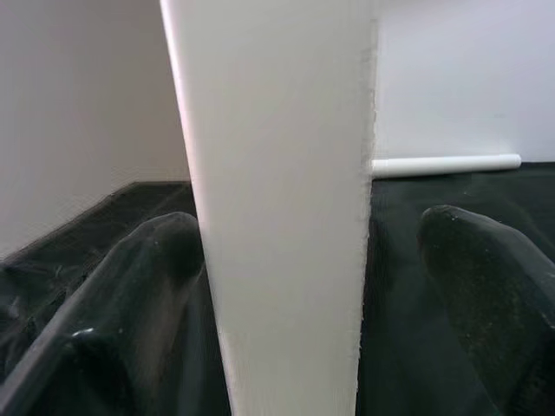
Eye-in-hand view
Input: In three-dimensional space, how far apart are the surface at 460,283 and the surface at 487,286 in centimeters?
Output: 1.0
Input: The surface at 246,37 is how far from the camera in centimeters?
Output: 6.7
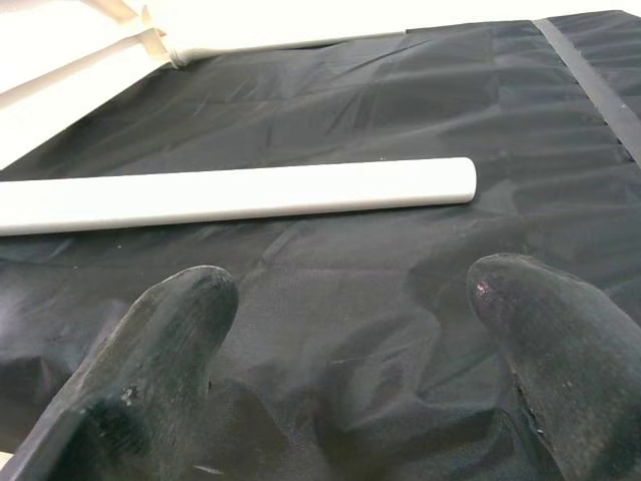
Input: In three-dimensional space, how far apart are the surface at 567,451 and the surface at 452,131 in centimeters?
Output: 27.8
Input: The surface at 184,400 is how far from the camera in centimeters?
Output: 7.1
